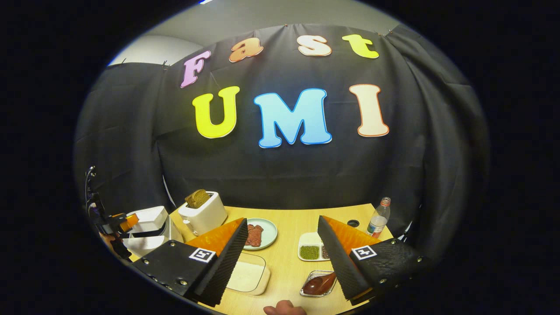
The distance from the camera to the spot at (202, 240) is 80 millimetres.
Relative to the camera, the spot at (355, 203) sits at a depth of 732 millimetres.
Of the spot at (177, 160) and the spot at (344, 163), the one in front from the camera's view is the spot at (344, 163).
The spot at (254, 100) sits 706 millimetres from the camera.
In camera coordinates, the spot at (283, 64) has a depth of 646 millimetres.
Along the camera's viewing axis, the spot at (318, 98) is 653 millimetres out.
